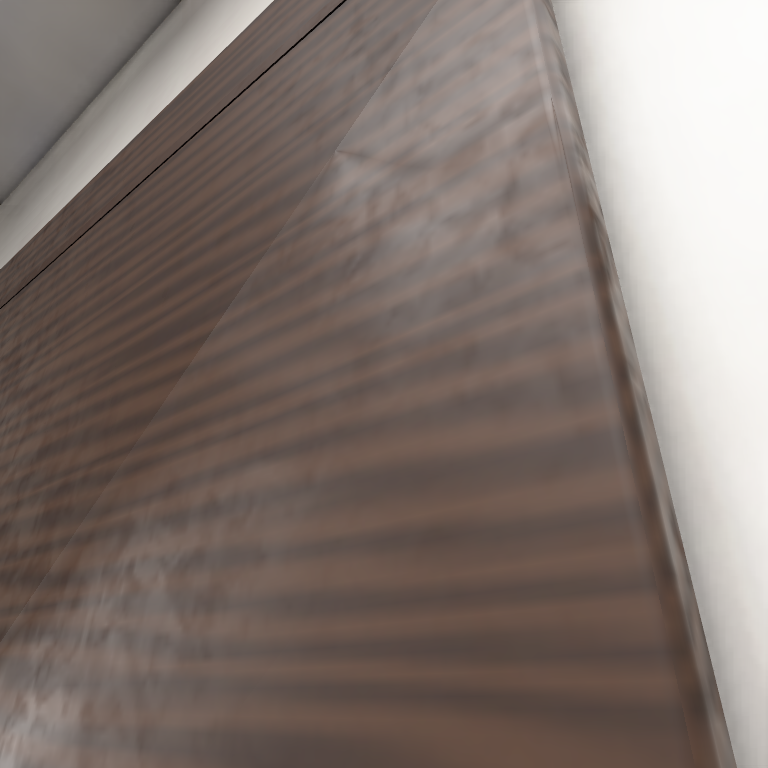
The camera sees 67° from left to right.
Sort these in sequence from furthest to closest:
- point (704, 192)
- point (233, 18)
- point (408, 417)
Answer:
1. point (233, 18)
2. point (704, 192)
3. point (408, 417)

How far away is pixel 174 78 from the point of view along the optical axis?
1087 millimetres

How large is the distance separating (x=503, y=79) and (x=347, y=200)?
0.411 ft

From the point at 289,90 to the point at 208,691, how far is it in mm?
496

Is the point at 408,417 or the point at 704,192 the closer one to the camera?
the point at 408,417

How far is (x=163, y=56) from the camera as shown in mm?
1207

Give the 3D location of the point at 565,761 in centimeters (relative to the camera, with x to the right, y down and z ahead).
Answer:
(5.9, 12.4, 19.1)

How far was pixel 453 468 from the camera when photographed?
0.864 ft

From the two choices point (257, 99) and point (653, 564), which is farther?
point (257, 99)

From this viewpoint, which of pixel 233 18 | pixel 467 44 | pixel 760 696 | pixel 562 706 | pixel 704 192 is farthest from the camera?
pixel 233 18

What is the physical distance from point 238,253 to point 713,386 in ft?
1.191

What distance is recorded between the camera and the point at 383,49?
0.457 metres

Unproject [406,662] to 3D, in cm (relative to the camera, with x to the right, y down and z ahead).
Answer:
(0.9, 11.5, 24.2)

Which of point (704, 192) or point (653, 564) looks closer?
point (653, 564)

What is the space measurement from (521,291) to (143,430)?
1.097 feet

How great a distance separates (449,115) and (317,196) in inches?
4.61

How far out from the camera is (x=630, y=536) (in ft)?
0.671

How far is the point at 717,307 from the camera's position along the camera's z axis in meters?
0.286

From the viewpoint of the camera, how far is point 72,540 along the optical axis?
478 mm

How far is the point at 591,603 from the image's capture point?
204 millimetres

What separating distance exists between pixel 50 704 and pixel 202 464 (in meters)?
0.199

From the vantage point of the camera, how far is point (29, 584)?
0.498 metres

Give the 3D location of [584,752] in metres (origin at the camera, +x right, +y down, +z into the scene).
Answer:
(0.065, 0.119, 0.188)
